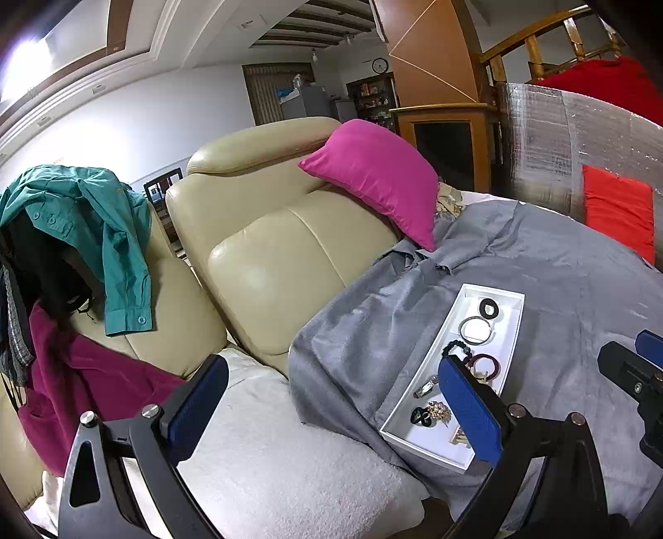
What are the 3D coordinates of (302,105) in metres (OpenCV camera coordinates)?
(-0.471, -2.955, 3.437)

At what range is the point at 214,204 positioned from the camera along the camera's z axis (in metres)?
0.57

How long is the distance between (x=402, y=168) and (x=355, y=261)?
295 millimetres

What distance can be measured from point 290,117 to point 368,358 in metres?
4.55

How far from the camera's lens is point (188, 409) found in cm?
7.3

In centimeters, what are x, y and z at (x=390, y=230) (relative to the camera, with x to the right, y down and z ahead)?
(16.1, -14.8, 67.1)

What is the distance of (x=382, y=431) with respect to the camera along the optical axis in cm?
30.4

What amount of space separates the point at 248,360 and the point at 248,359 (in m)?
0.01

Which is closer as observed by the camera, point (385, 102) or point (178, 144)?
point (178, 144)

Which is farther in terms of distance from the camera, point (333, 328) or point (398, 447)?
point (333, 328)

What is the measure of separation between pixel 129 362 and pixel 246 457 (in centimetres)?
31.9

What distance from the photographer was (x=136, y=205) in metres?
0.53

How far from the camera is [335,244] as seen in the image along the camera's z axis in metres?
0.59

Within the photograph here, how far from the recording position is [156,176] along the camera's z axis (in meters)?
2.76

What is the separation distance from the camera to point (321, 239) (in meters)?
0.58

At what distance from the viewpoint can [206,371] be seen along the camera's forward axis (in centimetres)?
9.4

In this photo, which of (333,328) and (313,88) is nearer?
(333,328)

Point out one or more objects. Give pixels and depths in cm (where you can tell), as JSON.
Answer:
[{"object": "beige leather sofa", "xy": [269, 249], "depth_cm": 54.6}, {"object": "magenta garment", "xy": [83, 390]}, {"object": "tray", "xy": [512, 332]}, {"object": "white towel", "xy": [290, 464], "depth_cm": 30.4}, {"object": "pink cushion", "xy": [373, 183], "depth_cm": 56.9}, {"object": "teal shirt", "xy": [104, 232]}]
